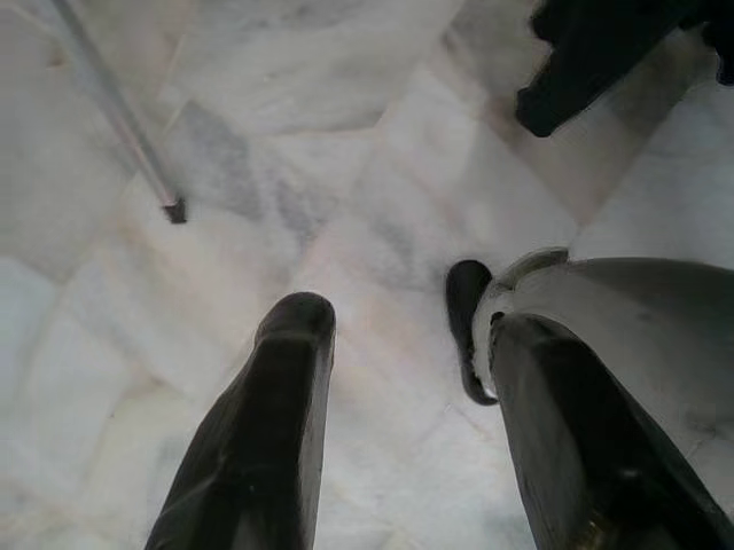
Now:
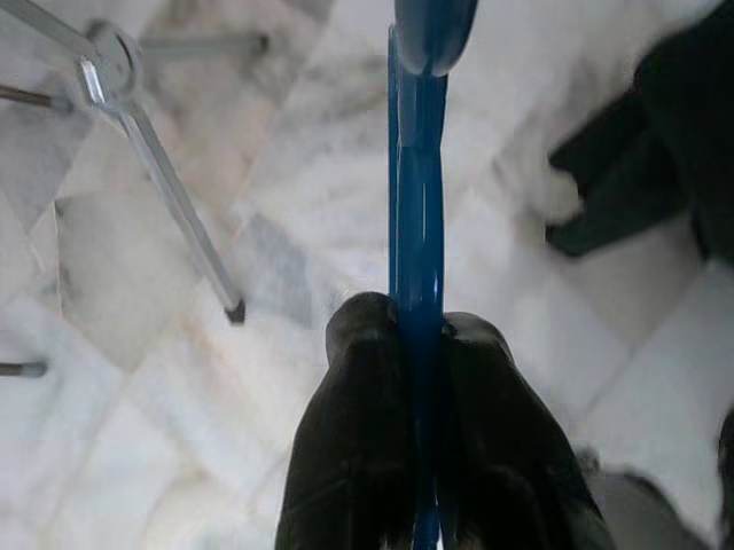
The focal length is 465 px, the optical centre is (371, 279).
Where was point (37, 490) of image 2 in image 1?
out of view
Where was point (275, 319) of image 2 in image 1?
[220, 214]
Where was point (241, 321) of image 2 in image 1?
[183, 219]
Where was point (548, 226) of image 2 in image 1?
[502, 100]
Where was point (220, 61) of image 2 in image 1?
out of view
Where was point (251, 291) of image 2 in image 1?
[191, 187]
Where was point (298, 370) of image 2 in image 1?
[249, 266]
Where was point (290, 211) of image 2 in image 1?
[227, 96]
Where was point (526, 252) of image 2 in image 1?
[480, 130]
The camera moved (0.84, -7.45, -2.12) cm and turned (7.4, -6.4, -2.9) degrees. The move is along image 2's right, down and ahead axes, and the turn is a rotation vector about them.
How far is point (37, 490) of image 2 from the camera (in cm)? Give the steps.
Match in image 1: out of view, so can't triangulate
Depth ≈ 77.2 cm
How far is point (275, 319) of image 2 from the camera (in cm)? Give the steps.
Match in image 1: (220, 214)
Lens distortion: small
With the camera's turn undone = (220, 214) rotated by (-7.4, 6.4, 2.9) degrees = (279, 270)
Parallax in y = 270 − 319 = -49 px
Pixels from centre = 270 − 279 = -9 px
Depth = (focal length × move down − pixels from centre × move ahead) / parallax = (465 × (-7.45) − (-9) × (-2.12)) / (-49) = (-3464.25 − 19.08) / (-49) = -3483.33 / (-49) = 71.1 cm
